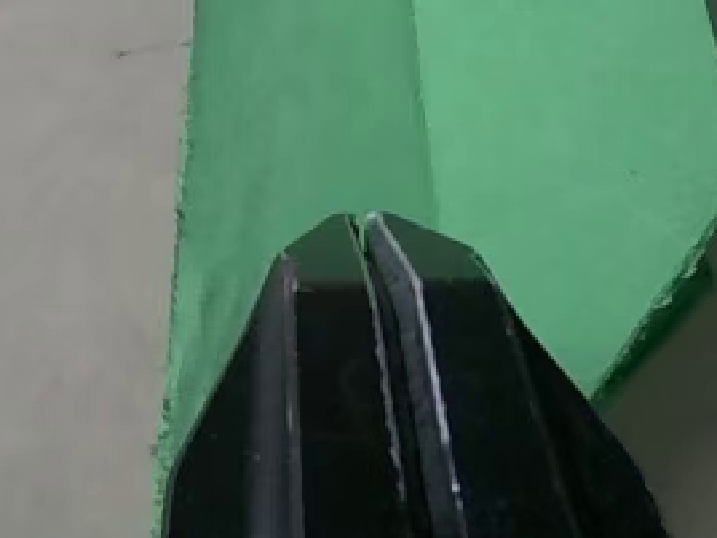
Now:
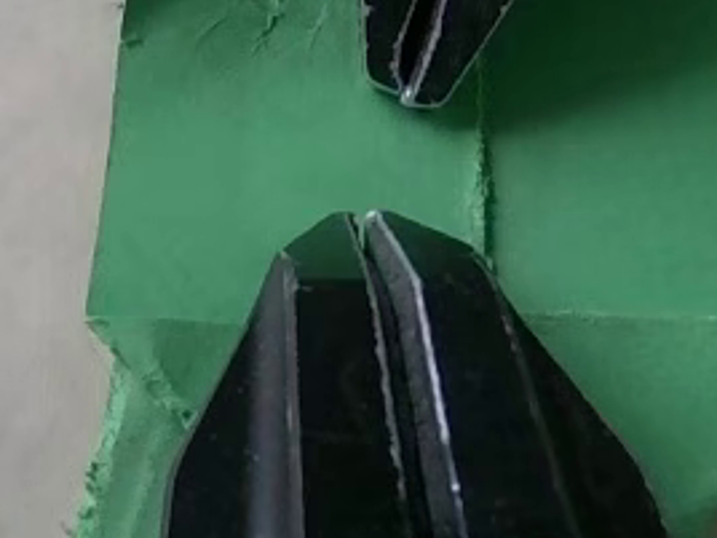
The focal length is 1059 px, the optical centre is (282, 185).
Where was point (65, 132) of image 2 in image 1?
[98, 153]
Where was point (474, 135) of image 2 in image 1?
moved
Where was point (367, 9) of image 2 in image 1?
moved
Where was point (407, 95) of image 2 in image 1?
moved
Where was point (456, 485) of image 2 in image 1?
on the gripper
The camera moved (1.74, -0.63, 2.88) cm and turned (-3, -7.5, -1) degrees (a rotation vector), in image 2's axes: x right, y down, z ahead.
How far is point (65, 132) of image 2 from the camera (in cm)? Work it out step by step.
In image 1: (98, 153)
Lens distortion: small
Corrected for the turn = (98, 153) rotated by (3, 7.5, 1) degrees = (239, 96)
Shift in x = 239 - 65 = 174 px
Pixels from centre = 239 - 282 = -43 px
Depth = (focal length * move right - pixels from centre * move ahead) / shift = (1059 * 1.74 - (-43) * 2.88) / 174 = (1842.66 - (-123.84)) / 174 = 1966.5 / 174 = 11.3 cm
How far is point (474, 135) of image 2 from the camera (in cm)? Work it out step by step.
In image 1: it moved, so can't triangulate
Estimated depth ~ 10.8 cm
